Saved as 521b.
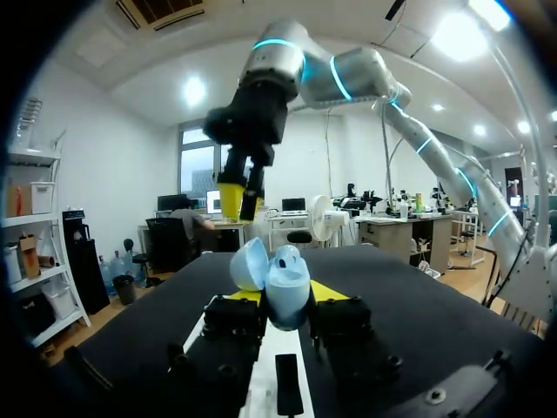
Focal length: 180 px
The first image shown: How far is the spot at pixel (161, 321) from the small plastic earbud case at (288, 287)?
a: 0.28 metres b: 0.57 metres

a

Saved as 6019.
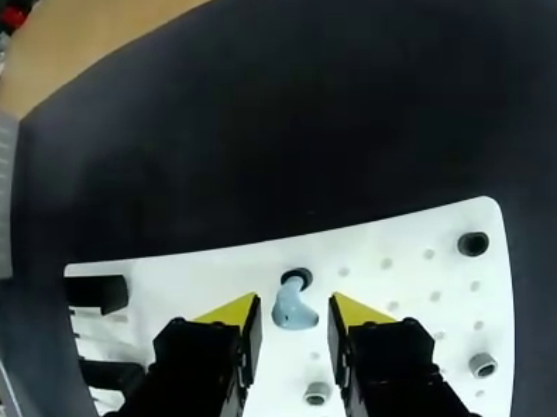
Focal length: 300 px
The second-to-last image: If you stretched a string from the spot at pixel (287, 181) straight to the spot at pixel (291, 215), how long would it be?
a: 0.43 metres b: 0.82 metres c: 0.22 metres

b

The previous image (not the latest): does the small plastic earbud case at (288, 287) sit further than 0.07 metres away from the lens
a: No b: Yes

b

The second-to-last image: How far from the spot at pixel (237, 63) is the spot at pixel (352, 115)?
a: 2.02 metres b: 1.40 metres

a

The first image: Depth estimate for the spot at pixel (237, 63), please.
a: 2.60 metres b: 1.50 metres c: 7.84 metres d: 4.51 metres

b

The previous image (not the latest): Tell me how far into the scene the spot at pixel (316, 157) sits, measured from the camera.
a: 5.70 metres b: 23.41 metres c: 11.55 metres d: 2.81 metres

d

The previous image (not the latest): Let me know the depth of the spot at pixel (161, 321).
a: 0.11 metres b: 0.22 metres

b

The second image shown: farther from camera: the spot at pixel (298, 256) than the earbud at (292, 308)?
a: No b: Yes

b

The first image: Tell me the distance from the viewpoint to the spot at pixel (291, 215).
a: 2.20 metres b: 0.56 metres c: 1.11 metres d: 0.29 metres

a

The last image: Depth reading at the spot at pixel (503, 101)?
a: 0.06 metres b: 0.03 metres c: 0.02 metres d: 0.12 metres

d

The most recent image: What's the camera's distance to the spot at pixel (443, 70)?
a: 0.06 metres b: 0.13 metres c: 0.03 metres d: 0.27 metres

b

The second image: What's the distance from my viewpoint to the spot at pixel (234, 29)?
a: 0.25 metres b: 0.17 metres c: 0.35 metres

b

